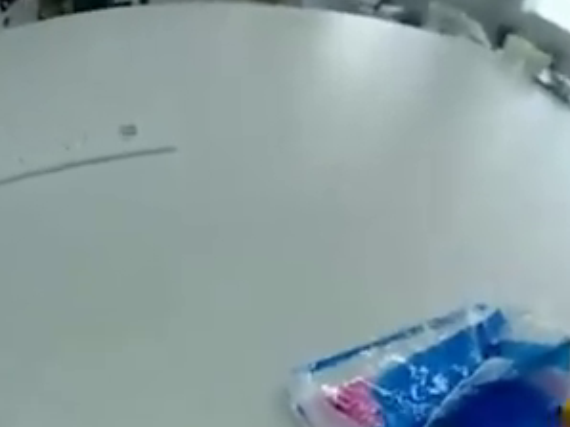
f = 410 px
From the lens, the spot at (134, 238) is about 225mm away.
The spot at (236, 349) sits 178mm from the camera.
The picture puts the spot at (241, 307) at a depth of 198mm.
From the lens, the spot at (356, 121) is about 384mm away.
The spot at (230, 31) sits 587mm from the camera.
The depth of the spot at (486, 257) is 258mm.
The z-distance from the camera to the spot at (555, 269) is 265mm.
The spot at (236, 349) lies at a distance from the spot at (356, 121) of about 271mm.
